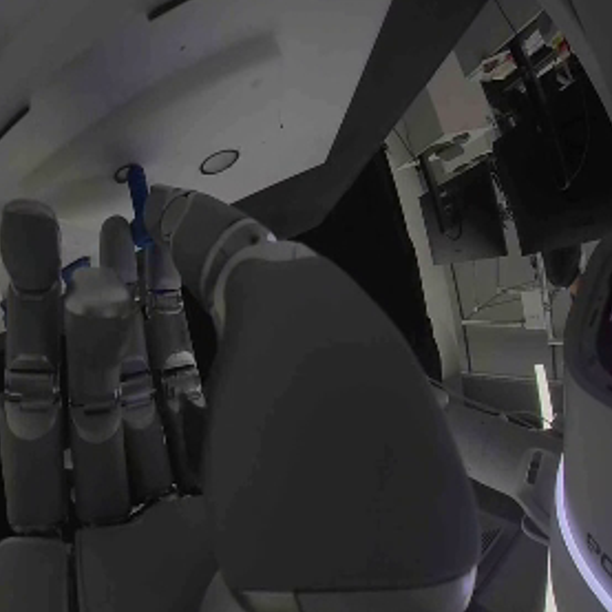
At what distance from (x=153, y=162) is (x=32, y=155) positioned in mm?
52

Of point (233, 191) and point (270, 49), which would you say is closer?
point (270, 49)

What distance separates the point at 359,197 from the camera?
4.636 feet

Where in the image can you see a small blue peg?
(135, 193)

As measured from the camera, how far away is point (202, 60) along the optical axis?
8.1cm

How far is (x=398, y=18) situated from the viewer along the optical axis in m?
0.106

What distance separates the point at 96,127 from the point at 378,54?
12.9 centimetres

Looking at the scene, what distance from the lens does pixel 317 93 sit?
0.140m

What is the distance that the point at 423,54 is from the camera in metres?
0.144

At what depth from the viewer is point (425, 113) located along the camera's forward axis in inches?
52.60

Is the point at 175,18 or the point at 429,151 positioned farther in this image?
the point at 429,151

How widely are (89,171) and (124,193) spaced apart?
0.101 ft

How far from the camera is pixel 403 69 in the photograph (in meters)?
0.153

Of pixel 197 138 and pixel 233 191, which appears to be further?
pixel 233 191

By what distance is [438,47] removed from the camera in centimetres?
14.3

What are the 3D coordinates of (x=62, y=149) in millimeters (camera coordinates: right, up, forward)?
(-81, 46, 74)

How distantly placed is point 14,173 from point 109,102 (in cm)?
4.3

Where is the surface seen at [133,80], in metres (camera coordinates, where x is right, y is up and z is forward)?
(-0.049, 0.057, 0.070)
